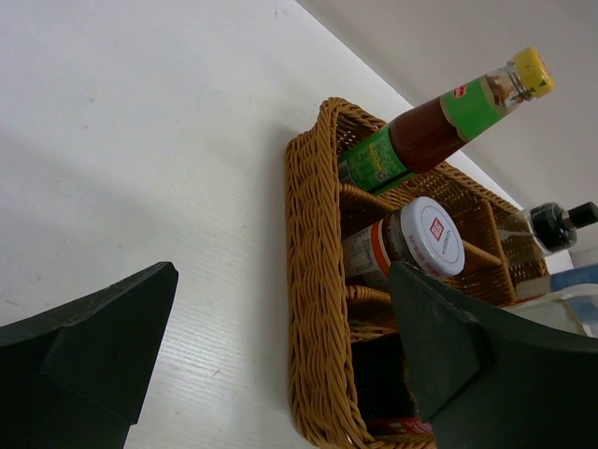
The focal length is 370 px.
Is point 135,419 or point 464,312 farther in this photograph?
point 135,419

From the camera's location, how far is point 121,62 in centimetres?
28.1

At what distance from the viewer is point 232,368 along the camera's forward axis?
239mm

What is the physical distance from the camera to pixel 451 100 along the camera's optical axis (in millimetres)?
264

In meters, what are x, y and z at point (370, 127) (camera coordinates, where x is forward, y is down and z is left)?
(0.354, -0.099, -0.076)

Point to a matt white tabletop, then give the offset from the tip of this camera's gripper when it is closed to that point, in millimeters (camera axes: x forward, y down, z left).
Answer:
(141,140), offset (115, -81, 105)

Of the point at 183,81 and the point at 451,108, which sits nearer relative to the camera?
the point at 451,108

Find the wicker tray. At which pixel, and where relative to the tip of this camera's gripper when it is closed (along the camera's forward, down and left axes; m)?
[313,310], offset (0.105, 0.040, -0.020)

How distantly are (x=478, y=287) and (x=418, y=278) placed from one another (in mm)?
362

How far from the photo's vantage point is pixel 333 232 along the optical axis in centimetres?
25.8

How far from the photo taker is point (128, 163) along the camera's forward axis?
0.825 ft

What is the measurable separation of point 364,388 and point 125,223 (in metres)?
0.19

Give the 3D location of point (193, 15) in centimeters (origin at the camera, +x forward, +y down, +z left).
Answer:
(35.3, -20.9, 9.6)

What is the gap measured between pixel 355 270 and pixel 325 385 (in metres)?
0.09

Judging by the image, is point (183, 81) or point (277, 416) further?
point (183, 81)

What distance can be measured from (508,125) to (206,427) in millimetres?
656

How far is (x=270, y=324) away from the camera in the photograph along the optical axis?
26.9 centimetres

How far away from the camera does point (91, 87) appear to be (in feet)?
0.84

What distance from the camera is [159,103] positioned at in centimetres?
28.7
